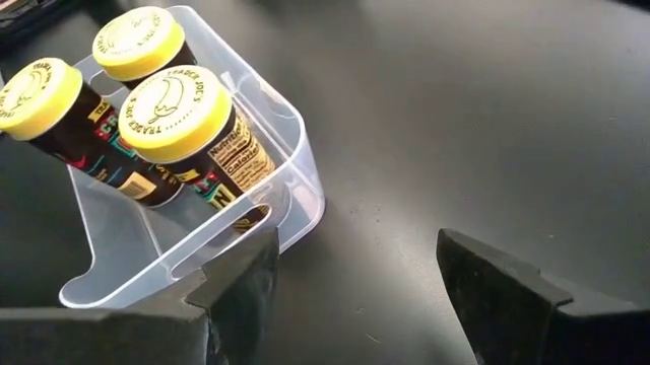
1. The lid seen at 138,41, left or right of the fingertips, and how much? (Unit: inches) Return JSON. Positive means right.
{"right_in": -4.5}
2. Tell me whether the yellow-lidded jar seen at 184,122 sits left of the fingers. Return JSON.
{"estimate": true}
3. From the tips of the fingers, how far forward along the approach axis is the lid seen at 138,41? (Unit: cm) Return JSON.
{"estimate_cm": 9.8}
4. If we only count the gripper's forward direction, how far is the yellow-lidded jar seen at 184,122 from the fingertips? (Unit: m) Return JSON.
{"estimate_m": 0.044}
